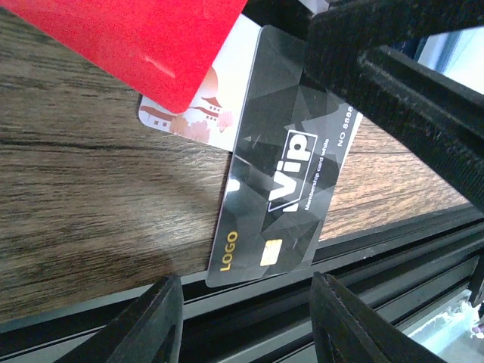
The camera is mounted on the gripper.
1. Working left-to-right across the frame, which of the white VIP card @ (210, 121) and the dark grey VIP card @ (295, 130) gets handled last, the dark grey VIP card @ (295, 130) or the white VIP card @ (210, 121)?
the dark grey VIP card
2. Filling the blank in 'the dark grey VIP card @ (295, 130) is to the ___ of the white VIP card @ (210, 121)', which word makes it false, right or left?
left
